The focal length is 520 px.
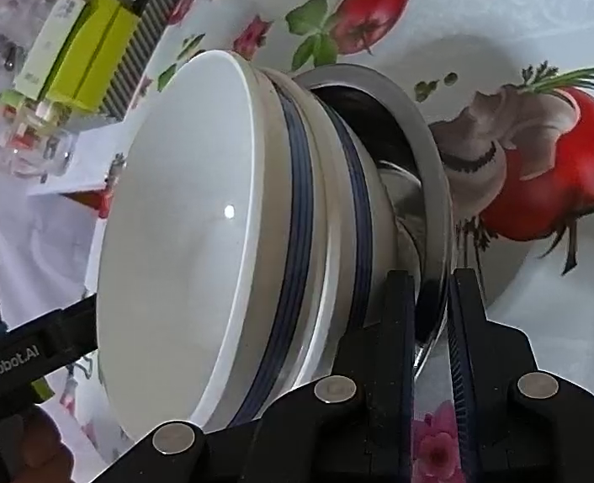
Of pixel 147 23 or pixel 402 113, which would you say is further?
pixel 147 23

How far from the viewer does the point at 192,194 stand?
17.9cm

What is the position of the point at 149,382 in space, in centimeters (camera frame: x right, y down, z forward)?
(-4.7, 4.5, 15.5)

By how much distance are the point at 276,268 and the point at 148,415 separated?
0.255 feet

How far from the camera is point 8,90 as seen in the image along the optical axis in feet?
3.200

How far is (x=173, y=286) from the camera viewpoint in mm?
176

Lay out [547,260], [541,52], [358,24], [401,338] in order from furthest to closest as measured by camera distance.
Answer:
1. [358,24]
2. [541,52]
3. [547,260]
4. [401,338]

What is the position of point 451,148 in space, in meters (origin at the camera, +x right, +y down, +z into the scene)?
(0.067, -0.040, 0.217)

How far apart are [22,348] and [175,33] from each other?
507mm

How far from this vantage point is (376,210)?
12.1 cm

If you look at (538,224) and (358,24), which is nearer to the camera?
(538,224)

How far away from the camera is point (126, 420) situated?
0.143 m

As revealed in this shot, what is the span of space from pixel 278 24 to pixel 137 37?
32.6cm

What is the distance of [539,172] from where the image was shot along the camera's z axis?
0.587 feet

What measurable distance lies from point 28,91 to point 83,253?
0.730m

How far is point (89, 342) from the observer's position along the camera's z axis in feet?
0.583

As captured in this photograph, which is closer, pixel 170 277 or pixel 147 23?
pixel 170 277

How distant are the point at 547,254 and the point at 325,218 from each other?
0.103 meters

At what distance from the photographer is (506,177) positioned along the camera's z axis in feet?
0.625

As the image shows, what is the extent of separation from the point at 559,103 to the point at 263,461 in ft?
0.572

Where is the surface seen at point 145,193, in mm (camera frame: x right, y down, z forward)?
(-55, -15, 181)

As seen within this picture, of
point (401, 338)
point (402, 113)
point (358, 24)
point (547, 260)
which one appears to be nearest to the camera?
point (401, 338)

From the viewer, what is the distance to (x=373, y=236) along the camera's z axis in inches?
4.66
